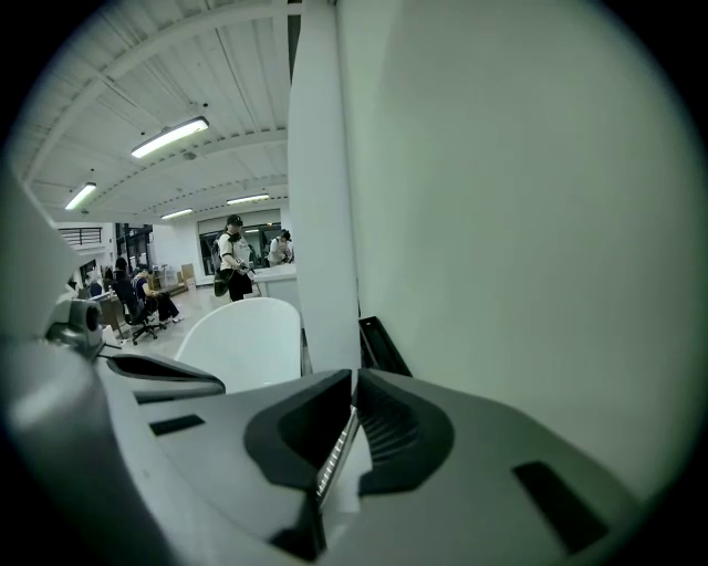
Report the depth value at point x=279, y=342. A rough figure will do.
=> 0.96 m
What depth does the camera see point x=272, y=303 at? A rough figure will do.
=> 1.10 m
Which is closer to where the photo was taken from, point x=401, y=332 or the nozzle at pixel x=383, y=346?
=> Point x=401, y=332
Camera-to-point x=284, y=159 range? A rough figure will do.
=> 2.67 m
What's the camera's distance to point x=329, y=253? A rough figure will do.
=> 0.53 m
